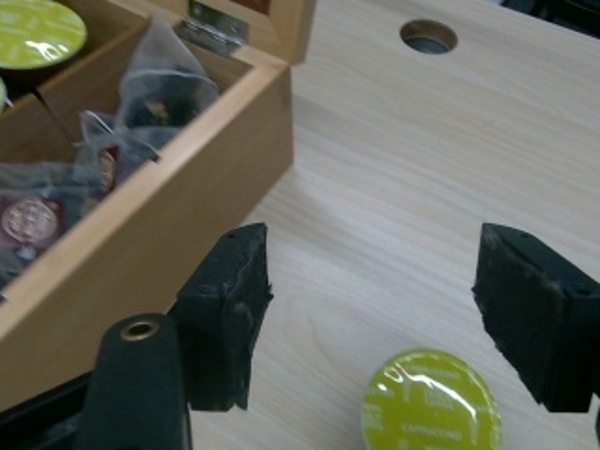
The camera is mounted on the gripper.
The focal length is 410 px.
The distance between the lens and the green capsule at pixel 428,402 is 0.15 m.
From the viewpoint of this photo, the point at 349,344 is 0.20 m away.
The distance between the camera and the point at 4,274 comes out to 0.17 m.
